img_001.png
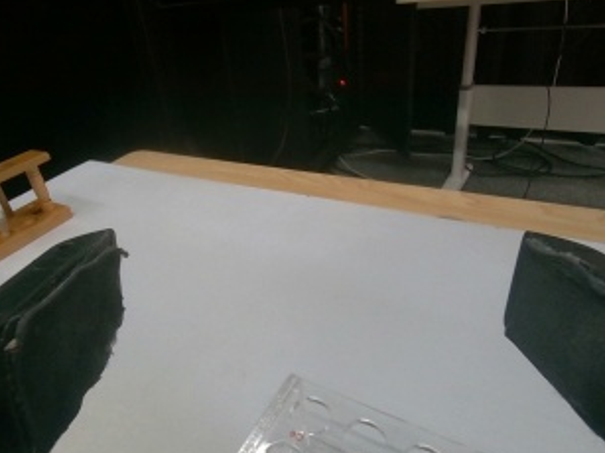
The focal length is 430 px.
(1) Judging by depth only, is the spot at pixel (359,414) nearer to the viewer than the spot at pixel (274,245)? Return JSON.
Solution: {"estimate": true}
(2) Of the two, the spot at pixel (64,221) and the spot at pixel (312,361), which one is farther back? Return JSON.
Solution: {"estimate": "spot at pixel (64,221)"}
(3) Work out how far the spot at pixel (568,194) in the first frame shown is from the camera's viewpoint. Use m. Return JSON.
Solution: {"estimate_m": 1.624}
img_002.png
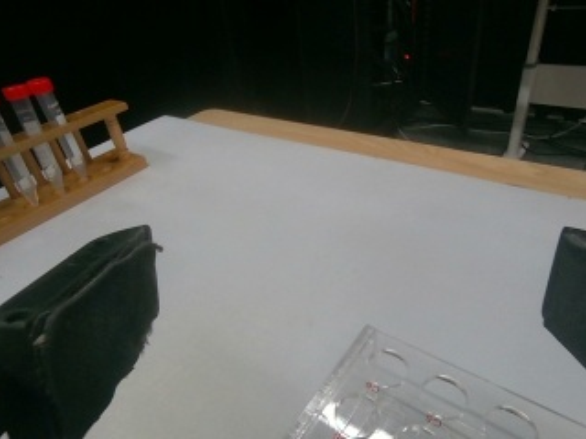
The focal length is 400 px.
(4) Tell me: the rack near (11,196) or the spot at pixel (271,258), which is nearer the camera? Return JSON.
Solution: {"estimate": "spot at pixel (271,258)"}
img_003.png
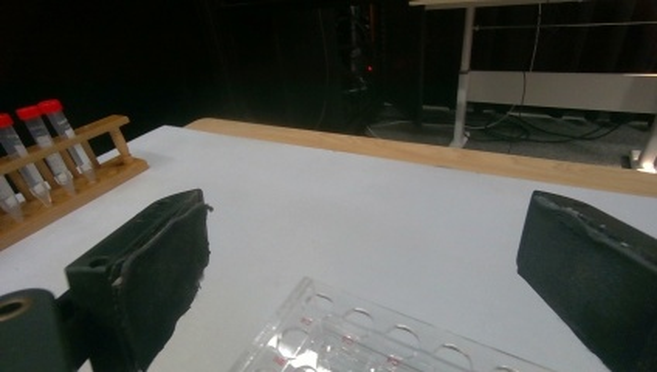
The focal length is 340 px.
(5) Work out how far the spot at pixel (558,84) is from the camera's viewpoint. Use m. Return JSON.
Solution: {"estimate_m": 1.409}
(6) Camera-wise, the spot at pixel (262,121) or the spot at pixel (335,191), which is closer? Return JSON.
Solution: {"estimate": "spot at pixel (335,191)"}
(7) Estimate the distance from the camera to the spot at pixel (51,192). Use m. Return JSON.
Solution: {"estimate_m": 0.454}
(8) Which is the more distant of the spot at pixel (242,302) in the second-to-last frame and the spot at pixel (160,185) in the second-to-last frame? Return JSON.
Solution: {"estimate": "spot at pixel (160,185) in the second-to-last frame"}
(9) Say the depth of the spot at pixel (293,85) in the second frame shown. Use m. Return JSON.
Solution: {"estimate_m": 1.613}
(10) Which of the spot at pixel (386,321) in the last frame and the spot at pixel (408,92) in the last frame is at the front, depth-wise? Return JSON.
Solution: {"estimate": "spot at pixel (386,321) in the last frame"}
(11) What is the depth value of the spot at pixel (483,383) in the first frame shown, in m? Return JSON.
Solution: {"estimate_m": 0.273}
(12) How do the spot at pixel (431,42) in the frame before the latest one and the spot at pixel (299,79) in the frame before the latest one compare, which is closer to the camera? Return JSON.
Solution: {"estimate": "spot at pixel (299,79) in the frame before the latest one"}
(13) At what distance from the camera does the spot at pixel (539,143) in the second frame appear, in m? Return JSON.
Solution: {"estimate_m": 1.694}
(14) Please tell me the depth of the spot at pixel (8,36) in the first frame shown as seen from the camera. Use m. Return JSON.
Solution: {"estimate_m": 1.108}
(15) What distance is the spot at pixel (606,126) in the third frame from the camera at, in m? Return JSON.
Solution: {"estimate_m": 1.737}
